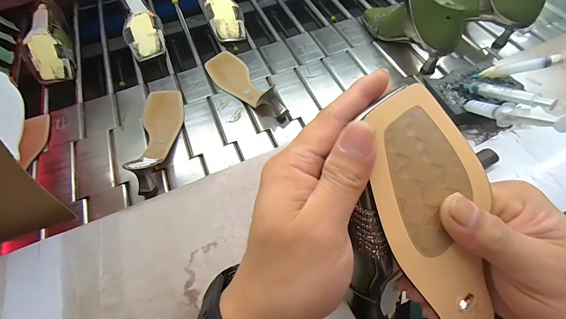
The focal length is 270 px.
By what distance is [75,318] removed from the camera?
11.87 inches

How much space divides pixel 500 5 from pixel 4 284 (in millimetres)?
915

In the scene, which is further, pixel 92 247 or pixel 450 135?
pixel 92 247

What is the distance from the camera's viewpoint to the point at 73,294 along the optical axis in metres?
0.31

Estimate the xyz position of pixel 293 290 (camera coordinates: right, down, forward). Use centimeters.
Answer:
(0.5, 6.3, 12.8)

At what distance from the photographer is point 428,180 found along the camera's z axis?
16.0 centimetres

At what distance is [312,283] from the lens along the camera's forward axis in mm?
127

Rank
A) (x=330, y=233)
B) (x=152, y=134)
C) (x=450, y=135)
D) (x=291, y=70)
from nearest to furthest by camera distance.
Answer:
(x=330, y=233), (x=450, y=135), (x=152, y=134), (x=291, y=70)

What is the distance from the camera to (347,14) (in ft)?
2.19

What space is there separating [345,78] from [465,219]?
453 mm

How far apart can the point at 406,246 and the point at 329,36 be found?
1.895ft

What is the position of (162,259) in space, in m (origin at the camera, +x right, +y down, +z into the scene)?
(-0.149, 0.123, 0.331)

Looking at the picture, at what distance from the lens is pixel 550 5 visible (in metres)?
0.66

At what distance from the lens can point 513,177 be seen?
37.4cm

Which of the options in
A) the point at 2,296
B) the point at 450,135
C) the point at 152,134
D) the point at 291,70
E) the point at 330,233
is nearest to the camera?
the point at 330,233

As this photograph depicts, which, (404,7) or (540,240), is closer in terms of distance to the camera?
(540,240)

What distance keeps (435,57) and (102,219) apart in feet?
2.03

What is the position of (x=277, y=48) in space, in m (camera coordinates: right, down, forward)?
(-0.012, -0.250, 0.604)

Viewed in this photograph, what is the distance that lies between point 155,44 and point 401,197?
0.62 metres

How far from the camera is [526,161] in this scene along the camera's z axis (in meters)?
0.39

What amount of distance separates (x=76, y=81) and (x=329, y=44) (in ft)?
1.81

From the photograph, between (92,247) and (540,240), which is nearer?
(540,240)

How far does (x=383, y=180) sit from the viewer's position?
0.15 metres
